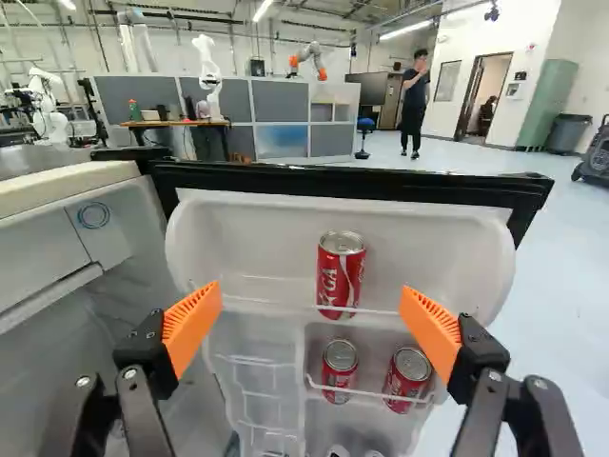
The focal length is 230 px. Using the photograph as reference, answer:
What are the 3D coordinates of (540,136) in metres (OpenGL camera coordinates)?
(5.475, 2.444, -5.323)

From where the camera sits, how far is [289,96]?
3.255 meters

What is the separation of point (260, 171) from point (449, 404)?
0.959 metres

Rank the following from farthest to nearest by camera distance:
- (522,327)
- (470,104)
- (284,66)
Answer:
(284,66) → (470,104) → (522,327)

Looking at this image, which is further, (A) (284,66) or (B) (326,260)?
(A) (284,66)

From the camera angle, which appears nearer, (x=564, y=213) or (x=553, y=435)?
(x=553, y=435)

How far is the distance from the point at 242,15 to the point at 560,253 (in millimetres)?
8577

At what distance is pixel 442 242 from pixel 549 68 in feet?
24.184

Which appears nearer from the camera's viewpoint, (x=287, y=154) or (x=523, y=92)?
(x=287, y=154)

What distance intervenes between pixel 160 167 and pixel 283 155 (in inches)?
139.26

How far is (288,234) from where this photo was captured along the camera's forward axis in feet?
0.990

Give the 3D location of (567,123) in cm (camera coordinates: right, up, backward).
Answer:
(570.4, 257.9, -488.3)

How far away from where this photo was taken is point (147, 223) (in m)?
0.329

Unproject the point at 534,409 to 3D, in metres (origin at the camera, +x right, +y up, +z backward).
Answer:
(0.091, -0.071, -0.090)

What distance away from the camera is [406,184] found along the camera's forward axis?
0.250 metres

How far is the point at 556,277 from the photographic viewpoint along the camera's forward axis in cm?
135.2

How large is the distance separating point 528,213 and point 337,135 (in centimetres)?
394.8

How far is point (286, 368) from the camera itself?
0.353m

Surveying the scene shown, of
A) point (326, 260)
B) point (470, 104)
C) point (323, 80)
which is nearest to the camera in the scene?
point (326, 260)

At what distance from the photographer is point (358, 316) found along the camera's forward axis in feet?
0.930

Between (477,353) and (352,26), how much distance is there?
31.954 ft

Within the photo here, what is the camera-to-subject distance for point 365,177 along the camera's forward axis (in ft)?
0.830

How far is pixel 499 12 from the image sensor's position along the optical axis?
3890 millimetres
